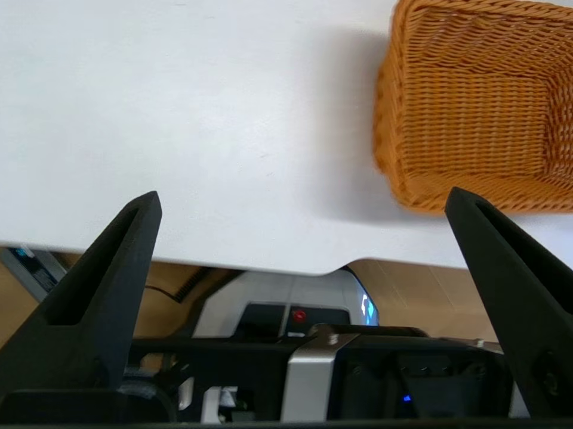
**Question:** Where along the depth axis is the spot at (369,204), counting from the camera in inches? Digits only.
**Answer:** 16.5

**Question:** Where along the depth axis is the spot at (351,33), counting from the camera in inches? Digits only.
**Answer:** 15.8

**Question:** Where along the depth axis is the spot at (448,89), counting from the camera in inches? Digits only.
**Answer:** 16.7

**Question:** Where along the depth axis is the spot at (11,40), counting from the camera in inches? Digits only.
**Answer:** 12.6

